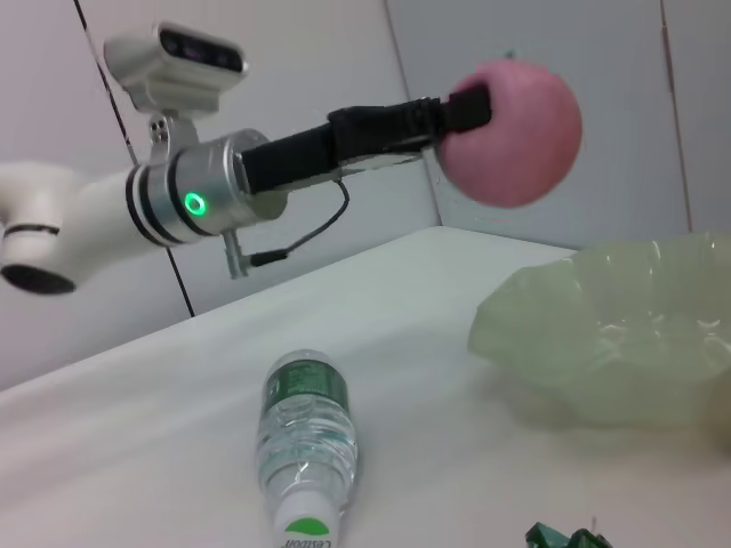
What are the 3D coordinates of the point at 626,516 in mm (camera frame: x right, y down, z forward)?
(123, 117, 339)

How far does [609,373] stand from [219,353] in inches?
17.00

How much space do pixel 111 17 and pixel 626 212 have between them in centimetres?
58.4

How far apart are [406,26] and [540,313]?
479 millimetres

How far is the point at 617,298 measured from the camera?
519 mm

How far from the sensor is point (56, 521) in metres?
0.47

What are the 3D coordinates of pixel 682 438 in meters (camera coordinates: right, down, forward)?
(0.170, 0.090, 0.384)

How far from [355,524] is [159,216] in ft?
0.71

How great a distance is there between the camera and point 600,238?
0.68 meters

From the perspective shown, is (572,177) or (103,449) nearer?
(103,449)

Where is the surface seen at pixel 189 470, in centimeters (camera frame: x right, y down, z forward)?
(-12.9, 13.7, 48.8)

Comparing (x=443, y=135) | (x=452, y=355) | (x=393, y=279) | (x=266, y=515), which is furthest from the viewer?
(x=393, y=279)

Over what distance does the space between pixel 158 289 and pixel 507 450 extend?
56.3 centimetres

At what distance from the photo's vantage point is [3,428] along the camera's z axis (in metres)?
0.65

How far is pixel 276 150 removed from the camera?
38.5 centimetres

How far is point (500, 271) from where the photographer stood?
71.5 cm

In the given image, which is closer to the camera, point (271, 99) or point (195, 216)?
point (195, 216)

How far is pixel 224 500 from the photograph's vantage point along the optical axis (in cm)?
44.2

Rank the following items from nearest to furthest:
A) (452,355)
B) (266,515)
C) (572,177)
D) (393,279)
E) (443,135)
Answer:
(443,135) < (266,515) < (452,355) < (572,177) < (393,279)

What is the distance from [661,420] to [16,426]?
1.828 ft

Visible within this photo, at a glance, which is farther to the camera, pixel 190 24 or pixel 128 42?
pixel 190 24

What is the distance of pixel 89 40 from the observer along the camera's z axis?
2.524 feet

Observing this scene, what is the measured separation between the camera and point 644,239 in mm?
627
